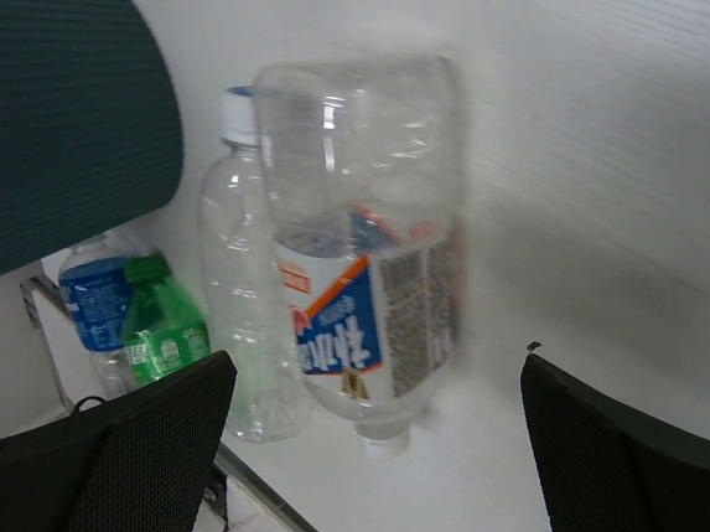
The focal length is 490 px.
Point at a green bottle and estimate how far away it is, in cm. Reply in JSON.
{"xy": [166, 337], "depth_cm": 38.4}
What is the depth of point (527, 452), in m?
0.258
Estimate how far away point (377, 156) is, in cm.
22.4
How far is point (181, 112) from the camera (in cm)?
30.5
